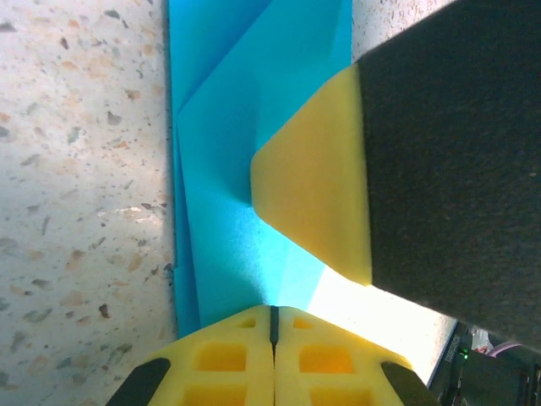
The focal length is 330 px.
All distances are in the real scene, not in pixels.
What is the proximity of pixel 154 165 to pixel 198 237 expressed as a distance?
22 millimetres

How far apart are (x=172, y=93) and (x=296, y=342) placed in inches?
2.54

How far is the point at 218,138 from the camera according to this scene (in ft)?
0.301

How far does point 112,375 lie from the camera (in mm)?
77

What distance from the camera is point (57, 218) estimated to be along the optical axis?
65 millimetres

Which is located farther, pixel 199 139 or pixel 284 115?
pixel 284 115

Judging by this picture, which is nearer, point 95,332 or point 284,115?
point 95,332

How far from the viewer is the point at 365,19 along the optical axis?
0.506ft

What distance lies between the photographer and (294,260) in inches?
4.83

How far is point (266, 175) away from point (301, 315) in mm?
36

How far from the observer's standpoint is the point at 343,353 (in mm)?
68

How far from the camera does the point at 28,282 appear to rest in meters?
0.063

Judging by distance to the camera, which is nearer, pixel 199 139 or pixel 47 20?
pixel 47 20

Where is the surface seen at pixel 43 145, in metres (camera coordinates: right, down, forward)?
(-0.043, -0.011, 0.062)

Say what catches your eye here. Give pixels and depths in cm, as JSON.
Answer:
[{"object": "paper plane", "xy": [228, 144], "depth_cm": 9.5}]

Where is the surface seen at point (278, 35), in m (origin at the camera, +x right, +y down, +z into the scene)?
(0.003, -0.055, 0.108)

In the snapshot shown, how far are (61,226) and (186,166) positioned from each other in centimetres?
3.1

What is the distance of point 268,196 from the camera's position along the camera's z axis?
0.080 metres
